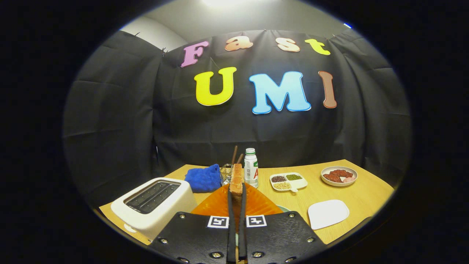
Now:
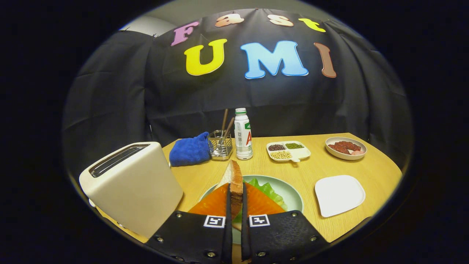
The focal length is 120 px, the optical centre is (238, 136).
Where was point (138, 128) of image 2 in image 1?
[145, 148]
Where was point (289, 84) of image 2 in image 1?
[293, 119]
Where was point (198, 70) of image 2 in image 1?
[207, 101]
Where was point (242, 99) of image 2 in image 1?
[249, 133]
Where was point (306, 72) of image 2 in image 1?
[309, 107]
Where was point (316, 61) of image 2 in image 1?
[319, 92]
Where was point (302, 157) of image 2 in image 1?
[300, 187]
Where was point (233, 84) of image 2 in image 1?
[241, 118]
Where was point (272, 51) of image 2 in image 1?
[278, 84]
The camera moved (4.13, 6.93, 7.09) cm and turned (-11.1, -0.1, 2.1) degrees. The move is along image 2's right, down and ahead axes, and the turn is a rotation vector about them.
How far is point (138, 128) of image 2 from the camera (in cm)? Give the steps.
Match in image 1: (145, 148)
Lens distortion: too large to triangulate
Depth ~ 73.9 cm
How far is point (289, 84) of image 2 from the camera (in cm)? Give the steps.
Match in image 1: (293, 119)
Lens distortion: too large to triangulate
Depth ~ 54.7 cm
